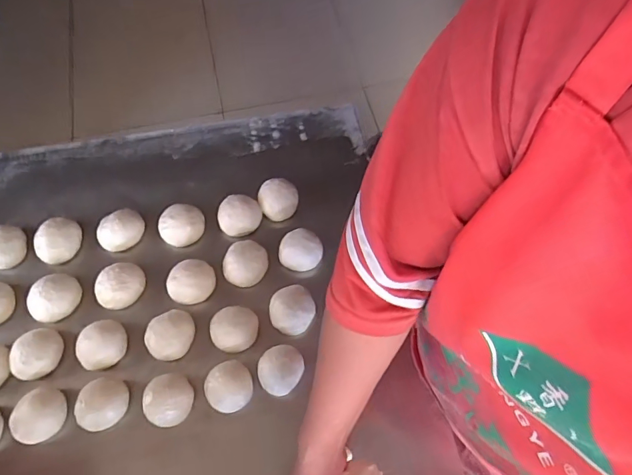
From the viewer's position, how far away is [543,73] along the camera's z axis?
0.695 ft

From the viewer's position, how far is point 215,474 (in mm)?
600

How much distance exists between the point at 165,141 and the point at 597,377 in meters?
0.789

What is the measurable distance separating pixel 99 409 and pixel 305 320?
30.4 centimetres

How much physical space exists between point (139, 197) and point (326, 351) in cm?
48.4

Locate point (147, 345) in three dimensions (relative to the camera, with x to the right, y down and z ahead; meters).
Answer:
(-0.248, 0.160, 0.657)

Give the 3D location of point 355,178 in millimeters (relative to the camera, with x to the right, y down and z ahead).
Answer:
(71, -107, 811)

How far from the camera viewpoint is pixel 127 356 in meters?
0.670

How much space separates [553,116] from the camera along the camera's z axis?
0.701ft

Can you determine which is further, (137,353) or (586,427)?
(137,353)

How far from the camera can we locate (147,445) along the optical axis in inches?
23.93

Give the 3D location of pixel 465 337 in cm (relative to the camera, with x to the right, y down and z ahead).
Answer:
(10.9, 7.4, 32.7)

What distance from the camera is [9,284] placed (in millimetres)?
707

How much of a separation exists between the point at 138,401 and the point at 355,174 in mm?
512

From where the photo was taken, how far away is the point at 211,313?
699 millimetres

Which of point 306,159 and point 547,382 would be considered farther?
point 306,159

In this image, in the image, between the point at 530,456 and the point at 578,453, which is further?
the point at 530,456

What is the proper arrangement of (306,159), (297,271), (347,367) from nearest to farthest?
(347,367) → (297,271) → (306,159)

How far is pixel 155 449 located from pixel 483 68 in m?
0.612

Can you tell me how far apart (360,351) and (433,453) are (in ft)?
0.930

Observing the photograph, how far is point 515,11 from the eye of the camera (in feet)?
0.688

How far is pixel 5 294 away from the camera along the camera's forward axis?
27.19 inches

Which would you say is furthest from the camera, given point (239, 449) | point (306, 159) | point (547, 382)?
point (306, 159)
